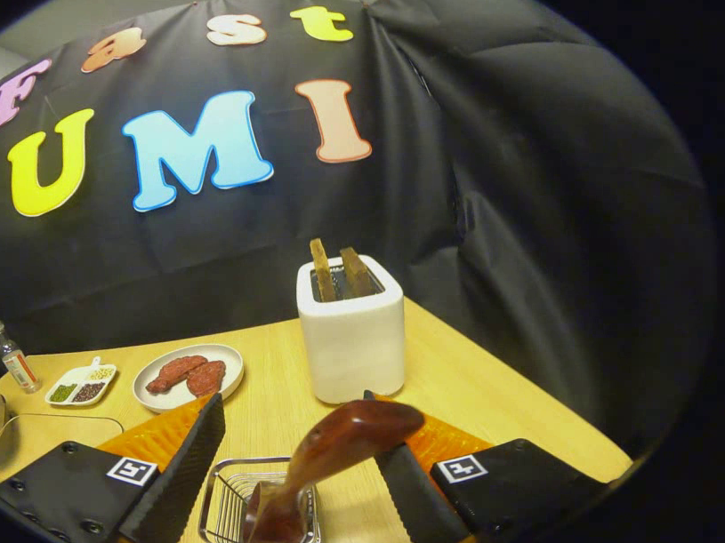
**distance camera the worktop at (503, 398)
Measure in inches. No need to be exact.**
12 in.

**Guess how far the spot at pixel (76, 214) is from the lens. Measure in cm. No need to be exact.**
41 cm.

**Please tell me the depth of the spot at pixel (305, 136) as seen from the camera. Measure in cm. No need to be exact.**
66 cm.

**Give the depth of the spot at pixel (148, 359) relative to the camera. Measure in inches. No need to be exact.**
18 in.

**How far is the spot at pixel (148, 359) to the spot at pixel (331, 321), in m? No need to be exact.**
0.47 m.

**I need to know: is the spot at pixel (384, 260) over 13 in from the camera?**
Yep.

